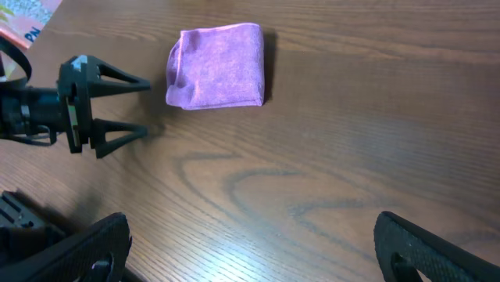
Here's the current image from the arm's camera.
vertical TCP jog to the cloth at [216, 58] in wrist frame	Up: 1.0 inches
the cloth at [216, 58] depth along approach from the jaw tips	12.8 inches
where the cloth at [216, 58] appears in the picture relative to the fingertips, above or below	Above
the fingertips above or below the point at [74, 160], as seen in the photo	Below
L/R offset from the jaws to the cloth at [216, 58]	Left: 2.0 inches
